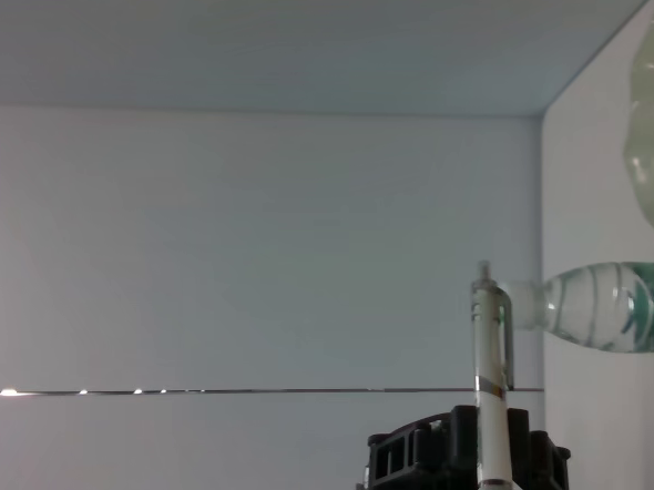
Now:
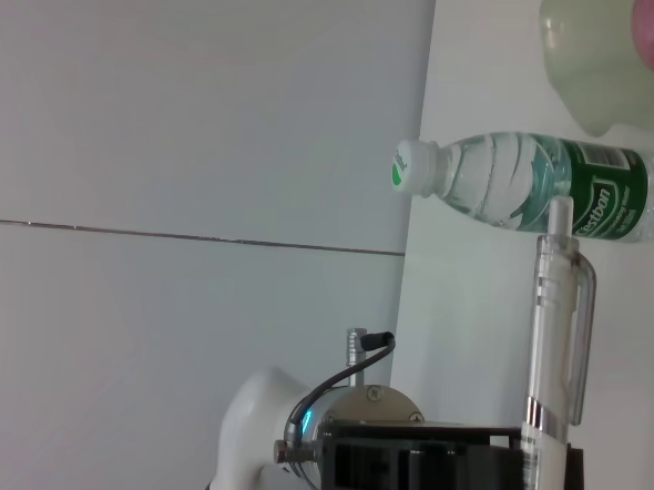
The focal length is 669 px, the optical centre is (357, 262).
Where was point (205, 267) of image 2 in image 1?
[352, 418]
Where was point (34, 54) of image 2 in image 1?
[202, 248]
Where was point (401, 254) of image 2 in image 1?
[541, 390]
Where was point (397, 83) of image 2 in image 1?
[514, 228]
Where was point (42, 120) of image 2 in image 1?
[210, 300]
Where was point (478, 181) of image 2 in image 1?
[578, 310]
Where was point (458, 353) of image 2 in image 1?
[611, 488]
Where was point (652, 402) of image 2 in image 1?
out of view
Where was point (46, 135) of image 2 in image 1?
[213, 313]
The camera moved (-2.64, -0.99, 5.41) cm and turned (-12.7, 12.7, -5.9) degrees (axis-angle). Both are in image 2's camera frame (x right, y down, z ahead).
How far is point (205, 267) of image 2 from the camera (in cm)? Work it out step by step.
Same point in image 1: (352, 418)
Lens distortion: small
With the camera's turn undone = (352, 418) rotated by (12.7, -12.7, 5.9) degrees = (194, 260)
Parallax in x = 194 - 205 = -11 px
Pixels from centre = 194 - 357 = -163 px
Depth = (focal length * move right - pixels from centre * move ahead) / parallax = (669 * (-2.64) - (-163) * 5.41) / (-11) = (-1766.16 - (-881.83)) / (-11) = -884.33 / (-11) = 80.4 cm
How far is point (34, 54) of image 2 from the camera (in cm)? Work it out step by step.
Same point in image 1: (202, 248)
Lens distortion: small
With the camera's turn undone = (202, 248) rotated by (12.7, -12.7, 5.9) degrees = (36, 62)
Parallax in y = 62 - 54 = 8 px, too small to triangulate
Estimated depth ≈ 74.1 cm
